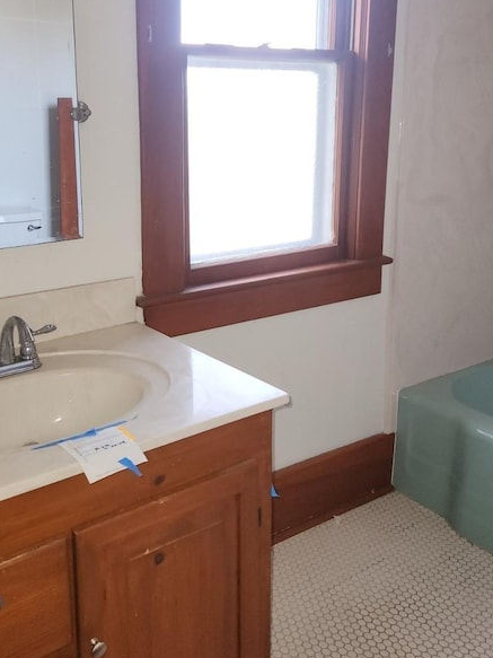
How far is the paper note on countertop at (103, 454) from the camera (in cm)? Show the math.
Edge pixels: (61, 444), (147, 459)
Physical size ~ 13.4 cm
Size in the image = sqrt((147 - 61)**2 + (459 - 444)**2) = 87 px
Focal length ~ 610 px
Depth = focal length * physical size / size in the image = 610 * 13.4 / 87 = 94.0 cm
